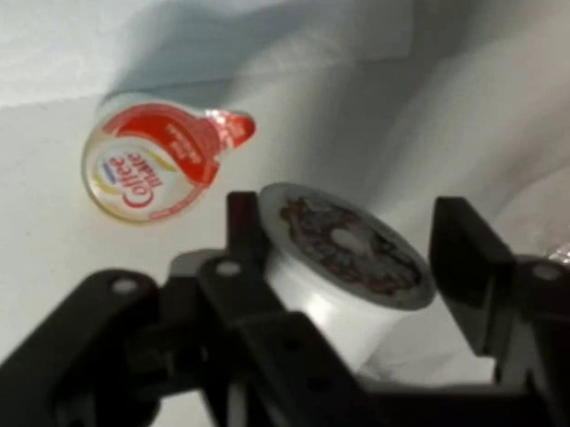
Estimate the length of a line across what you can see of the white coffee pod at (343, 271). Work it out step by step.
True size ≈ 4.7 cm
Edges: (260, 192), (396, 322)
Apparent size = √((396 − 260)² + (322 − 192)²) = 188 px
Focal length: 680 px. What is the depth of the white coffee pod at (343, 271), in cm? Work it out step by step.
Distance from the camera = focal length × true size ÷ apparent size = 680 × 4.7 ÷ 188 = 17.0 cm
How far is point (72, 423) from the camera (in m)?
0.09
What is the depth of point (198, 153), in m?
0.17
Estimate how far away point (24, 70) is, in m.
0.18
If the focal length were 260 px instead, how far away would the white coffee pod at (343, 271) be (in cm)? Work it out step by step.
Distance from the camera = focal length × true size ÷ apparent size = 260 × 4.7 ÷ 188 = 6.5 cm
